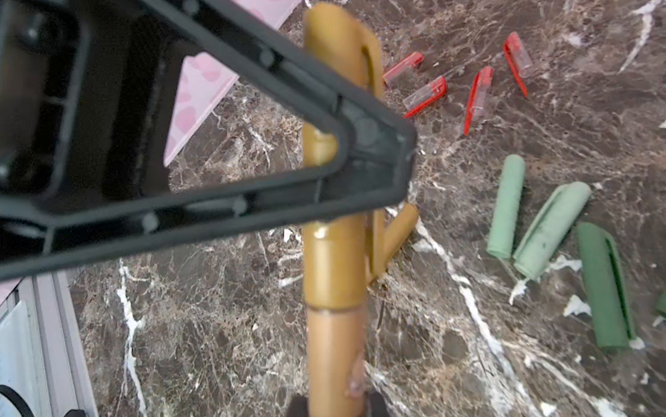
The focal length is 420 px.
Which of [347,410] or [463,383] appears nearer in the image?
[347,410]

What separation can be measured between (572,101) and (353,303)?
0.247 meters

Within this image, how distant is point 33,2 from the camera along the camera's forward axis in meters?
0.065

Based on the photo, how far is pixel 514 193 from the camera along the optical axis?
0.810 ft

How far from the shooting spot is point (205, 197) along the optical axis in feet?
0.245

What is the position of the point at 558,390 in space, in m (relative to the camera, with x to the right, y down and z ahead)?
(0.112, 0.083, 0.220)

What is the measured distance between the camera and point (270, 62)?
7.5 centimetres

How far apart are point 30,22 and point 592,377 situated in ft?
0.832

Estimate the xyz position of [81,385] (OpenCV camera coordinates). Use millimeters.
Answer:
(-229, 147, 401)

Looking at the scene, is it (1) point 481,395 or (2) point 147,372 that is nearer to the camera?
(1) point 481,395

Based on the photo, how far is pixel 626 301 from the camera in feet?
0.698

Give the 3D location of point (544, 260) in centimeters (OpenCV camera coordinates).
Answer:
(11.6, 2.5, 23.3)

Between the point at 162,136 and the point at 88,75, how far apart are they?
0.030 meters

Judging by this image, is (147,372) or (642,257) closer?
(642,257)

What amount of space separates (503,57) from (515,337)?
0.599 feet

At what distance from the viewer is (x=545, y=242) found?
233 mm

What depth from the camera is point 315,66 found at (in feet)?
0.241

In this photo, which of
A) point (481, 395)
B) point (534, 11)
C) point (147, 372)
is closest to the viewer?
point (481, 395)

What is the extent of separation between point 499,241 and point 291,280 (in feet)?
0.508

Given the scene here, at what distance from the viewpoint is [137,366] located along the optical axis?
374 millimetres

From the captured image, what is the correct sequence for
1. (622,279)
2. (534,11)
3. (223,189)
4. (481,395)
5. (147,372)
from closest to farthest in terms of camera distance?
(223,189) < (622,279) < (481,395) < (534,11) < (147,372)

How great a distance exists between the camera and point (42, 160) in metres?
0.074
